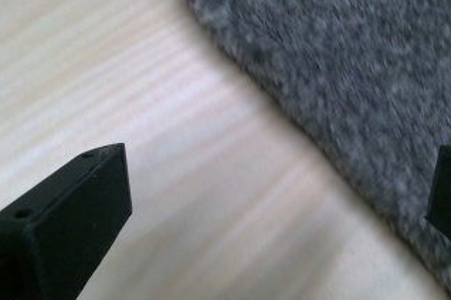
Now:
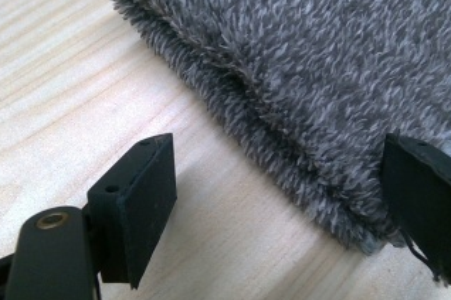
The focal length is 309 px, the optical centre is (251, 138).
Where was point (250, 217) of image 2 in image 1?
[359, 281]
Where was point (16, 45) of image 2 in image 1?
[147, 96]
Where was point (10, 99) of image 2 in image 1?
[146, 148]
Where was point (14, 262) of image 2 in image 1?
on the gripper
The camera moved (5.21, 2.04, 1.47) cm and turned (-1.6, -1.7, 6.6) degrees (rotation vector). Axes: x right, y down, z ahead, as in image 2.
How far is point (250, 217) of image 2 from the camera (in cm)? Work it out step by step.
Same point in image 1: (359, 281)
Lens distortion: small
Without the rotation = (359, 281) rotated by (1.6, 1.7, -6.6) degrees = (383, 258)
Shift in x = 383 - 250 = 133 px
Pixels from centre = 383 - 251 = 132 px
Depth = (focal length * move right - pixels from centre * move ahead) / shift = (309 * 5.21 - 132 * 1.47) / 133 = (1609.89 - 194.04) / 133 = 1415.85 / 133 = 10.6 cm
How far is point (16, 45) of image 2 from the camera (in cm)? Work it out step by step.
Same point in image 1: (147, 96)
Lens distortion: small
Without the rotation = (147, 96) rotated by (1.6, 1.7, -6.6) degrees = (152, 99)
Shift in x = 152 - 16 = 136 px
Pixels from centre = 152 - 251 = -99 px
Depth = (focal length * move right - pixels from centre * move ahead) / shift = (309 * 5.21 - (-99) * 1.47) / 136 = (1609.89 - (-145.53)) / 136 = 1755.42 / 136 = 12.9 cm
